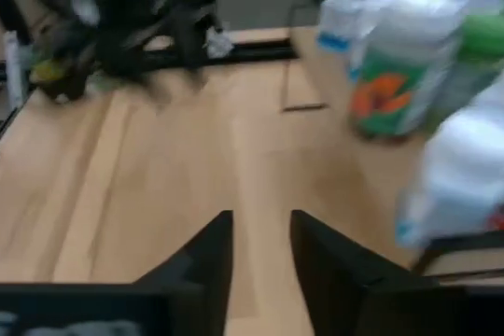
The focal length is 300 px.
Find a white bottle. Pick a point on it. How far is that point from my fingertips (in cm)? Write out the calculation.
Where the fingertips would meet: pixel (261, 221), depth ≈ 10.9 cm
White bottle: pixel (455, 195), depth ≈ 16.2 cm
Forward = object depth − fingertip depth = 16.2 − 10.9 = 5.3 cm
Right of the fingertips ≈ 11.1 cm
Down from the fingertips ≈ -0.5 cm
Straight-line distance = √(forward² + right² + down²) = √(5.3² + 11.1² + (-0.5)²) = 12.3 cm
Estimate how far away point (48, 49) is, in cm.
57.2
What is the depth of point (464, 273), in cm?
17.3
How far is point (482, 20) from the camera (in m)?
0.225
